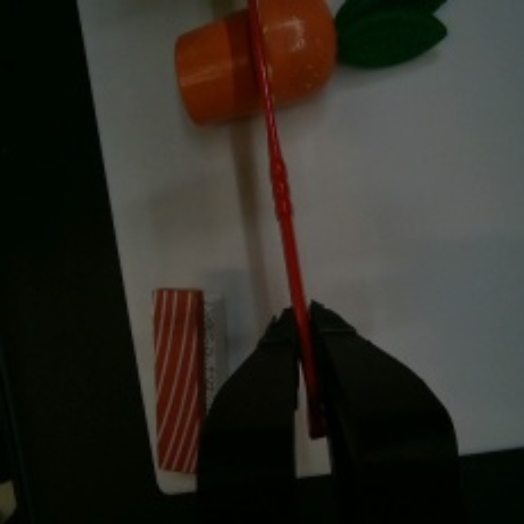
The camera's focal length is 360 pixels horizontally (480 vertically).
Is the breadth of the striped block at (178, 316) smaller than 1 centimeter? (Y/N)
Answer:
N
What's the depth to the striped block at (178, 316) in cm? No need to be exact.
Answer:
18 centimeters
